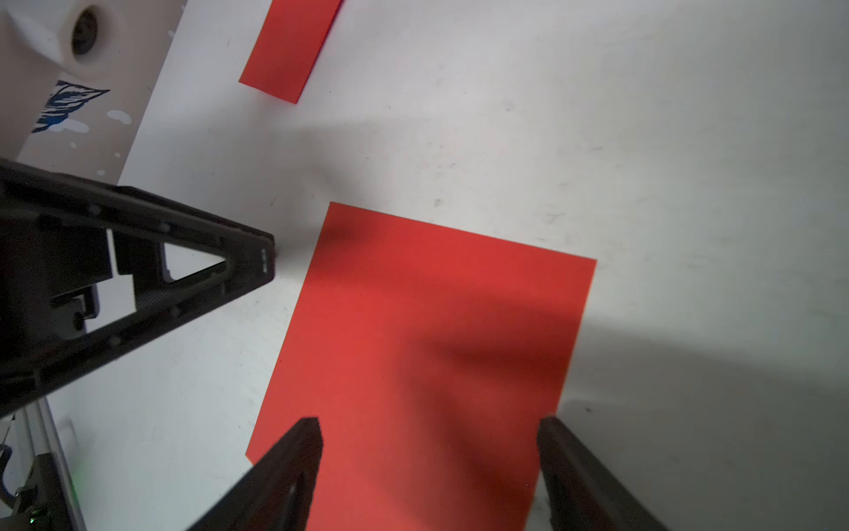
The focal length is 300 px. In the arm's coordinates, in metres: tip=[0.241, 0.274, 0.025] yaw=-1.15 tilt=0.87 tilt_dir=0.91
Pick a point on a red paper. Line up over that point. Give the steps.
Red paper: pixel (426, 352)
Where the gripper would land: (456, 419)
Error right in the image ~ -0.013 m
Error up in the image ~ 0.022 m
Image right, in the arm's axes = (cos(yaw), sin(yaw)) = (cos(-1.15), sin(-1.15)) = (0.408, -0.913)
Image up, in the arm's axes = (-sin(yaw), cos(yaw)) = (0.913, 0.408)
Move = error right * image right + error up * image up = -0.013 * (0.408, -0.913) + 0.022 * (0.913, 0.408) = (0.015, 0.021) m
New position = tip + move = (0.241, 0.274) + (0.015, 0.021) = (0.256, 0.295) m
Distance to move = sqrt(0.015**2 + 0.021**2) = 0.026 m
Lined up already (within 0.02 m)? 0.026 >= 0.02, so no
